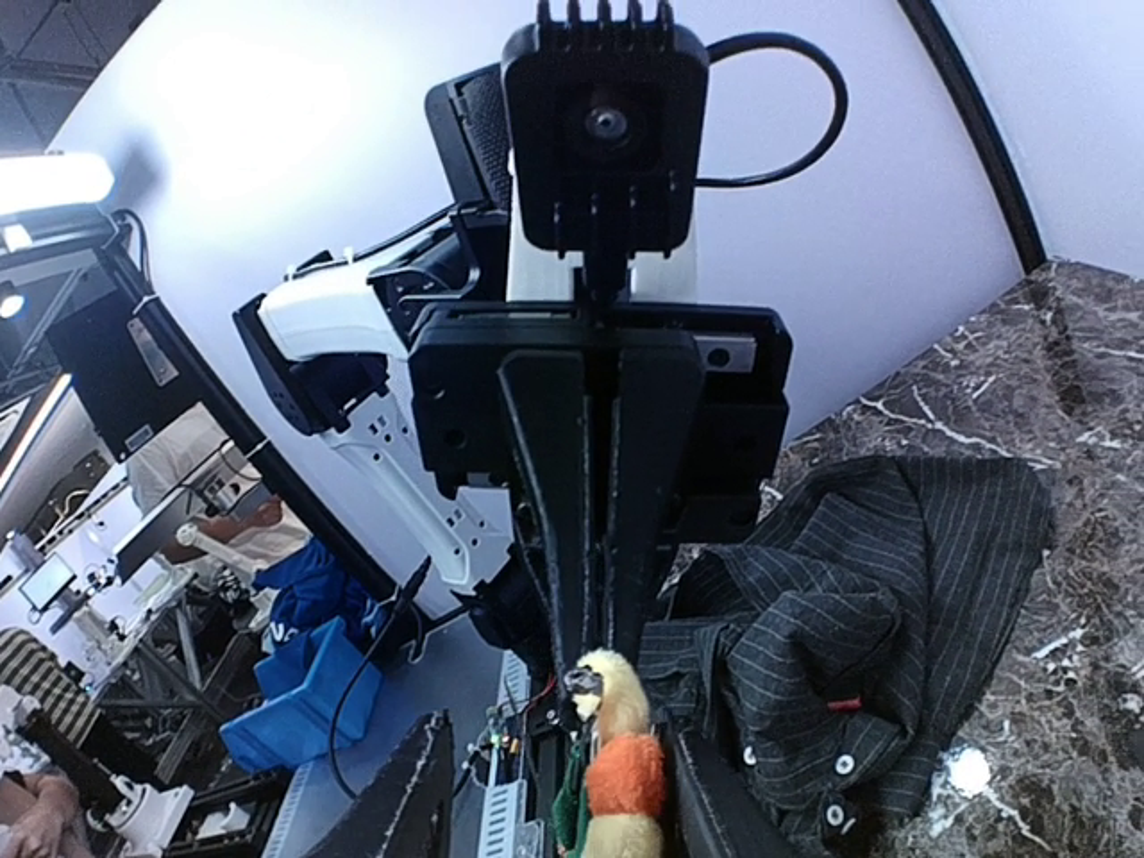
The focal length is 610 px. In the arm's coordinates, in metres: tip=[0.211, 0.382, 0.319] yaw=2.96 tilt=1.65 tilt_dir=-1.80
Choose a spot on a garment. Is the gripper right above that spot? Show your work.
Garment: at (828, 647)
Spot straight below the gripper: (563, 746)
Offset right in the image ≈ 0.052 m
Offset up in the image ≈ 0.172 m
Image right, in the arm's axes = (cos(yaw), sin(yaw)) = (cos(2.96), sin(2.96)) = (-0.984, 0.181)
Image up, in the arm's axes = (-sin(yaw), cos(yaw)) = (-0.181, -0.984)
Move = offset right · image right + offset up · image up = 0.052 · (-0.984, 0.181) + 0.172 · (-0.181, -0.984) = (-0.082, -0.160) m
New position = tip + move = (0.211, 0.382) + (-0.082, -0.160) = (0.129, 0.222) m
Distance to move = √((-0.082)² + (-0.160)²) = 0.180 m
Lined up (within 0.02 m)? 0.180 ≥ 0.02, so no
